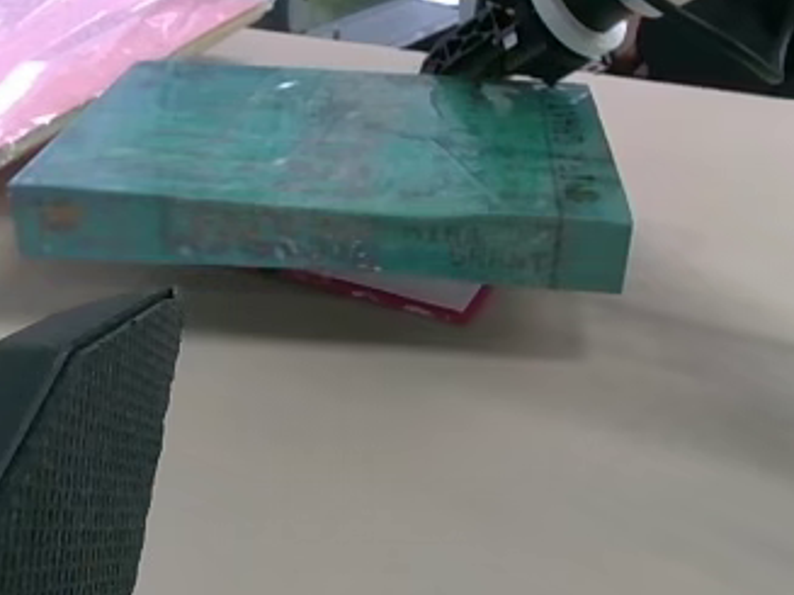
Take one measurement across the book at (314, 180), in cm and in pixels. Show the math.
Actual size ≈ 24.2 cm
Edge pixels: (32, 160), (630, 203)
Size in pixels = sqrt((630 - 32)^2 + (203 - 160)^2) = 600 px
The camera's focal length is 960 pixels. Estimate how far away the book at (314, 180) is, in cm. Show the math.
Distance = focal length * actual size / size in pixels = 960 * 24.2 / 600 = 38.7 cm
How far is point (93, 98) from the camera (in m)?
0.503
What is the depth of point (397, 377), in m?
0.364
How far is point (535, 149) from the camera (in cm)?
41.9
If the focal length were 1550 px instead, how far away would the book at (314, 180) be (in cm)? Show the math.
Distance = focal length * actual size / size in pixels = 1550 * 24.2 / 600 = 62.5 cm
